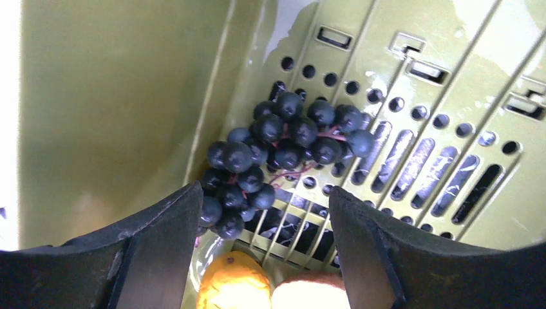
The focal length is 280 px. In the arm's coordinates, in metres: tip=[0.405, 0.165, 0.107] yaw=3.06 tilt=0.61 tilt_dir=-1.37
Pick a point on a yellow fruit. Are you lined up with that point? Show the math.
Yellow fruit: pixel (234, 289)
Going straight down, the gripper lands at: (277, 168)
Offset right in the picture ~ -0.026 m
Offset up in the picture ~ -0.085 m
Picture right, in the arm's axes = (cos(yaw), sin(yaw)) = (cos(3.06), sin(3.06)) = (-0.997, 0.082)
Picture up, in the arm's axes = (-sin(yaw), cos(yaw)) = (-0.082, -0.997)
Move = offset right * picture right + offset up * picture up = -0.026 * (-0.997, 0.082) + (-0.085) * (-0.082, -0.997) = (0.033, 0.083) m
Target = tip + move = (0.405, 0.165) + (0.033, 0.083) = (0.438, 0.248) m
Distance to move = sqrt(0.033**2 + 0.083**2) = 0.089 m
Lined up (within 0.02 m)? 0.089 >= 0.02, so no
